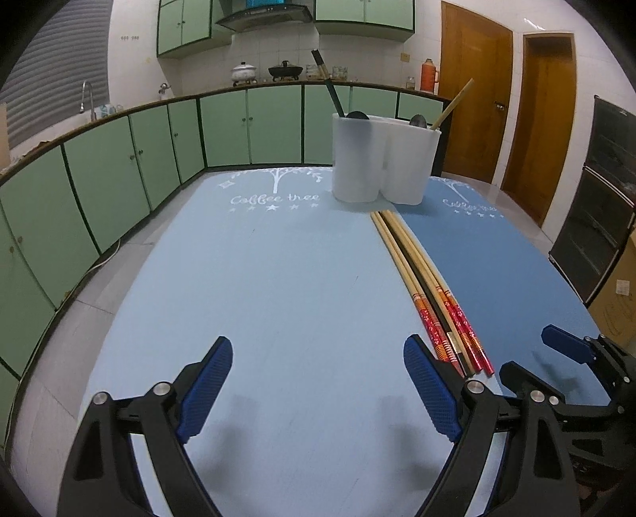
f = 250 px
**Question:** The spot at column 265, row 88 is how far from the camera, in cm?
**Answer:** 149.1 centimeters

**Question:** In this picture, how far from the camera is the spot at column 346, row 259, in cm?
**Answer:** 23.9 centimeters

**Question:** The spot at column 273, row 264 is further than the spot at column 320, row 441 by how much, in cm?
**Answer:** 11.5 centimeters

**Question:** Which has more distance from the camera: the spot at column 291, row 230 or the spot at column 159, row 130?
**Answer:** The spot at column 159, row 130

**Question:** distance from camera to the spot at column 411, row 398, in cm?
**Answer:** 13.4 centimeters

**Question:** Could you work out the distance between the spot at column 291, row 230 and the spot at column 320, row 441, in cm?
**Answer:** 21.7 centimeters

